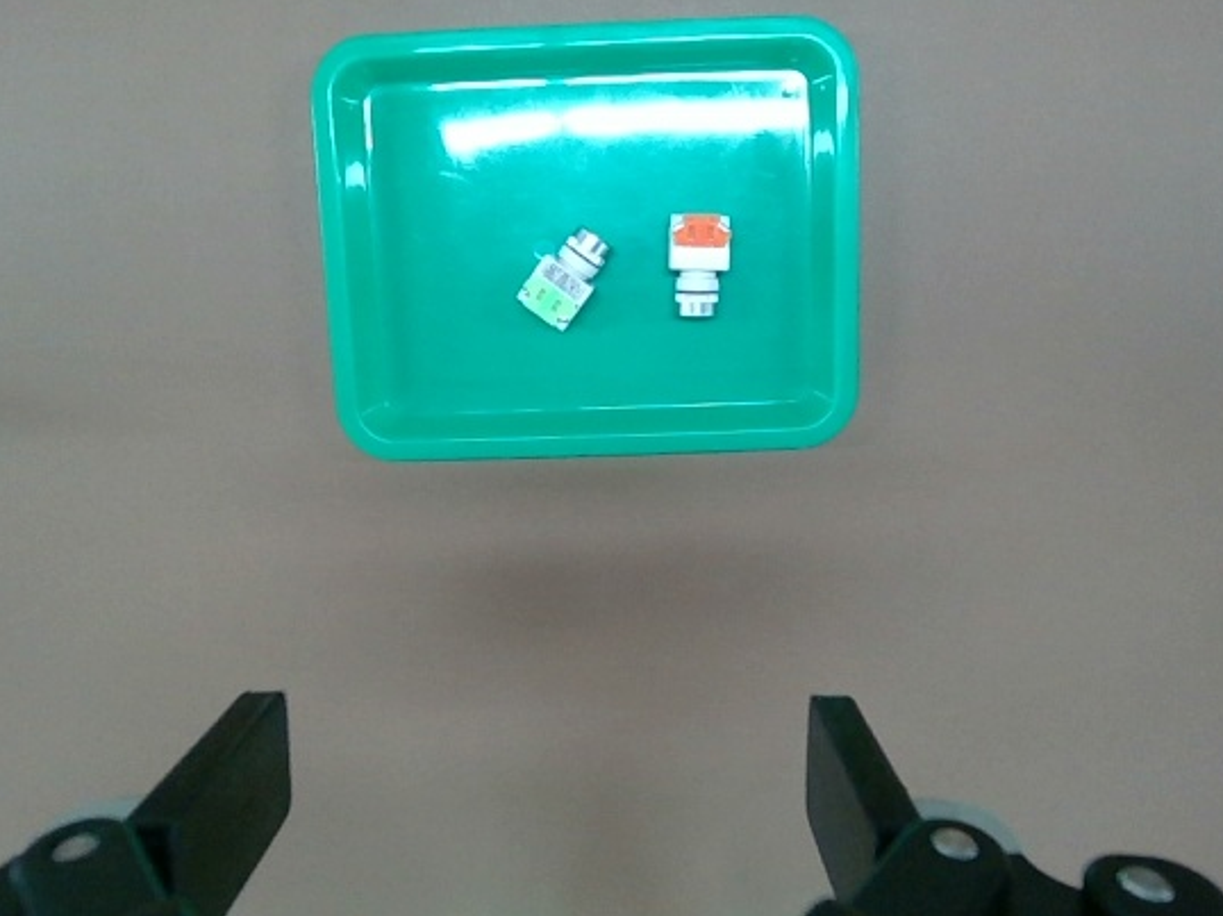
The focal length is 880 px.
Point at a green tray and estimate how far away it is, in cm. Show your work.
Location: (471, 146)
Opposite edges: (324, 249), (858, 230)
Apparent span = sqrt((858 - 324)^2 + (249 - 230)^2) = 534 px
True span: about 33.0 cm
Distance from the camera = focal length * true span / apparent span = 880 * 33.0 / 534 = 54.4 cm
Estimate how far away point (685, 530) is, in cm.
59.6
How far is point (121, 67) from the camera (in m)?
0.562
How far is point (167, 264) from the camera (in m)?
0.579
